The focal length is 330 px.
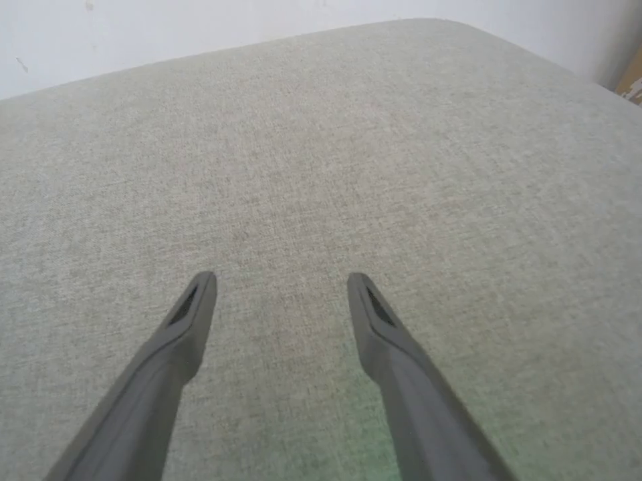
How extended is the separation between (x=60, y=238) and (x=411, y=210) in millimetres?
160

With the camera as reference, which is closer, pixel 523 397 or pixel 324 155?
pixel 523 397

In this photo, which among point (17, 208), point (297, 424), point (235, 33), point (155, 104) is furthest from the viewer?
point (235, 33)

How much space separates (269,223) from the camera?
0.474 feet

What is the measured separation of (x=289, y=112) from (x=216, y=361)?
0.516 feet

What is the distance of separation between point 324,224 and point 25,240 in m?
0.14

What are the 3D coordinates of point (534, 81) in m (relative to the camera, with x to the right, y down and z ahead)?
(0.148, -0.111, 0.242)

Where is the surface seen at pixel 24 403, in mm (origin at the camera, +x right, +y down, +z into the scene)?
(-100, 56, 98)

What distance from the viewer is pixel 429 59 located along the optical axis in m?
0.27

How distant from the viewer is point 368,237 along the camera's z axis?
0.14m

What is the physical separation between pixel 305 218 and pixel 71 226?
11.1 centimetres

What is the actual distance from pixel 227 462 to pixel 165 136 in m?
0.17

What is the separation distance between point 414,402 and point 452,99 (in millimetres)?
204

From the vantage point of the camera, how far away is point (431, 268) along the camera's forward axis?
132 mm

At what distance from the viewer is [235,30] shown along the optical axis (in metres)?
0.45

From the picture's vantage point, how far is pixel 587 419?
10.3cm

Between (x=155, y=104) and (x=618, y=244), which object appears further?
(x=155, y=104)

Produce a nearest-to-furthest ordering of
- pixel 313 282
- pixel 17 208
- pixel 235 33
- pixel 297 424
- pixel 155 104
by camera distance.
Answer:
pixel 297 424, pixel 313 282, pixel 17 208, pixel 155 104, pixel 235 33

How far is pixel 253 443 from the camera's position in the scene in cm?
9.7

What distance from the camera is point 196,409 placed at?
10.1cm

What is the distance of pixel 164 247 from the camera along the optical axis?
0.445ft

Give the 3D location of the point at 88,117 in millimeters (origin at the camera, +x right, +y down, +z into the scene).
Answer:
(-167, -89, 217)

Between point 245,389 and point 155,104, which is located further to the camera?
point 155,104
